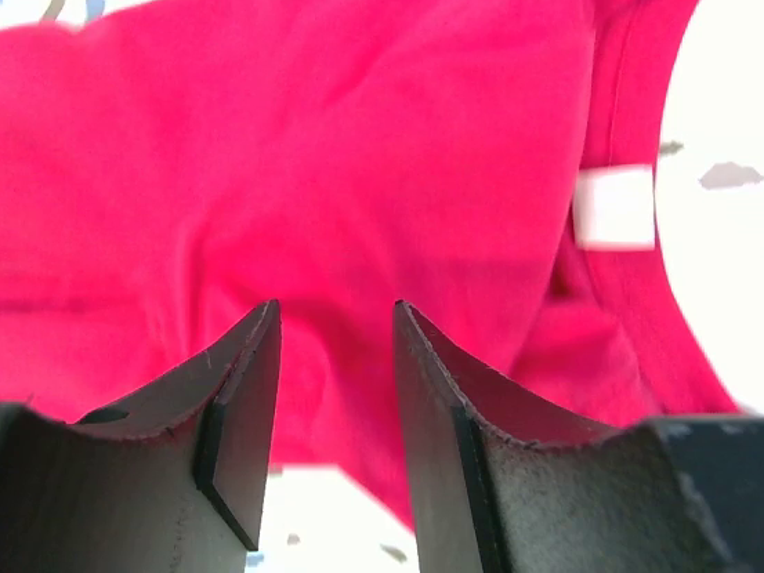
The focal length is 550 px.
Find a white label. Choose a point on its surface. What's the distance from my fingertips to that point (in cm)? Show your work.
Where the fingertips would meet: pixel (334, 315), depth ~ 14.9 cm
White label: pixel (612, 207), depth ~ 18.9 cm
Ahead = object depth - fingertip depth = 18.9 - 14.9 = 4.0 cm
Right of the fingertips ~ 9.7 cm
Down from the fingertips ~ -3.3 cm
Straight-line distance = sqrt(ahead**2 + right**2 + down**2) = sqrt(4.0**2 + 9.7**2 + (-3.3)**2) = 11.0 cm
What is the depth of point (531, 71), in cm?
14.9
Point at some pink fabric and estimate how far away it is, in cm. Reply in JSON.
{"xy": [348, 127], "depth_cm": 15.7}
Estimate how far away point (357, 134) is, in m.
0.157
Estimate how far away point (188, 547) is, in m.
0.069
